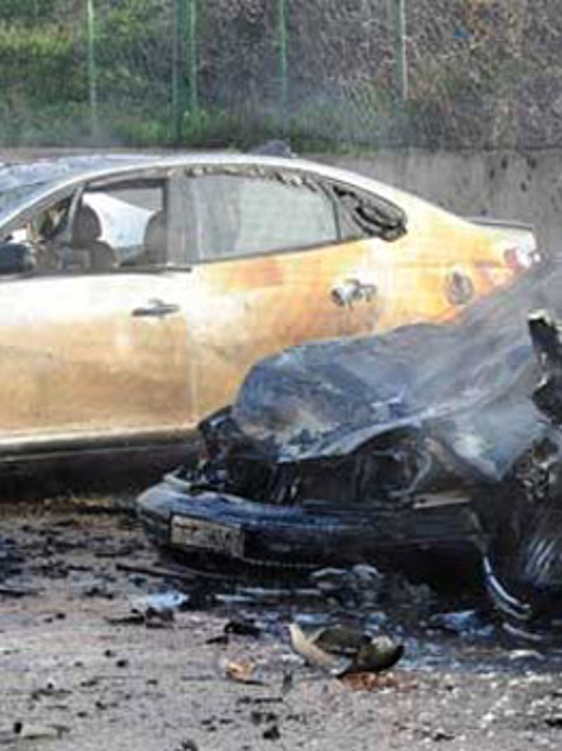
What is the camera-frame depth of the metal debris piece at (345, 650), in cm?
1220.0
